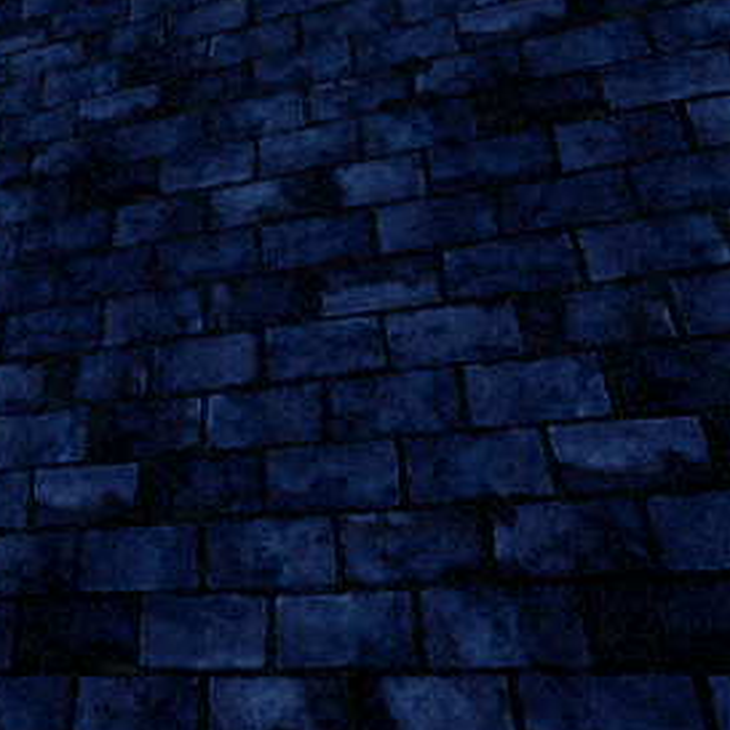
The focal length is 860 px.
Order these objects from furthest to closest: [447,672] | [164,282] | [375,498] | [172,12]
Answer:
1. [172,12]
2. [164,282]
3. [375,498]
4. [447,672]

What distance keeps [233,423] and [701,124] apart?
164 centimetres

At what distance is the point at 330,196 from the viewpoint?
2.83 meters

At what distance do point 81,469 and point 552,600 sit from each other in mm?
1333

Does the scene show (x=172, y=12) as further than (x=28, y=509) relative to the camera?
Yes

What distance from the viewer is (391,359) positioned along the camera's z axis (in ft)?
8.52

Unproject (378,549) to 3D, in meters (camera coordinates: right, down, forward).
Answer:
(0.01, 0.45, 2.42)

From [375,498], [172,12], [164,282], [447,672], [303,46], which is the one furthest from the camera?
[172,12]

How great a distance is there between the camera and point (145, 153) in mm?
3044

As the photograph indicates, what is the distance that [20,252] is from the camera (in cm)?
298

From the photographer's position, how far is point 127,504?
8.42 feet

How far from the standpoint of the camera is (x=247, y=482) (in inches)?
99.8

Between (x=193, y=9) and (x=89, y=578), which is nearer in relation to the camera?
(x=89, y=578)

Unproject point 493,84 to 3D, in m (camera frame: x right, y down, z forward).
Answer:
(0.42, -0.94, 2.89)

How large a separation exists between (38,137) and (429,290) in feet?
5.58

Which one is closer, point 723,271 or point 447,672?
point 447,672

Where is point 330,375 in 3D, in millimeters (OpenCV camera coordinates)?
(-117, 20, 2608)

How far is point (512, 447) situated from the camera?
2.46m

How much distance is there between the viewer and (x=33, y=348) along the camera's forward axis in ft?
9.23

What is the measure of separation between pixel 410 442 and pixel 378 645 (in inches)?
20.0

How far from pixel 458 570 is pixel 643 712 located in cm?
45

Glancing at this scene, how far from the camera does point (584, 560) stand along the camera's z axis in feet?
7.68

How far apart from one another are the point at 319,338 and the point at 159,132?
108cm
